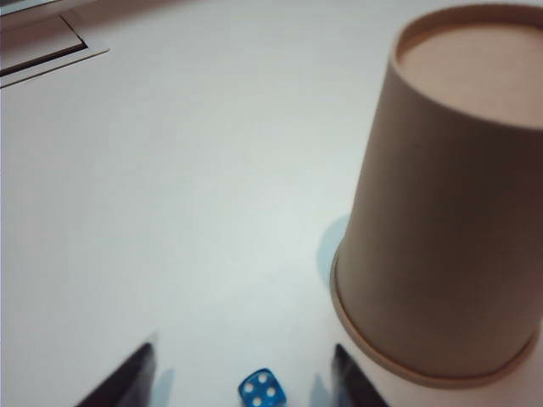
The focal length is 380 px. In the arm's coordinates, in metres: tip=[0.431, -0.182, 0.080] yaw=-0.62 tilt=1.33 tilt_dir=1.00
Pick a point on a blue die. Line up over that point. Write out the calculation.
Blue die: pixel (262, 392)
Spot straight below the gripper: (259, 399)
Gap right in the image ≈ 0.001 m
Gap up in the image ≈ 0.002 m
Image right, in the arm's axes = (cos(yaw), sin(yaw)) = (cos(-0.62), sin(-0.62)) = (0.814, -0.581)
Image up, in the arm's axes = (-sin(yaw), cos(yaw)) = (0.581, 0.814)
Move = gap right × image right + gap up × image up = 0.001 × (0.814, -0.581) + 0.002 × (0.581, 0.814) = (0.002, 0.001) m
Goal = tip + move = (0.431, -0.182) + (0.002, 0.001) = (0.433, -0.181) m
Distance to move = √(0.002² + 0.001²) = 0.002 m
Lined up before moving (within 0.02 m)? 0.002 < 0.02, so yes
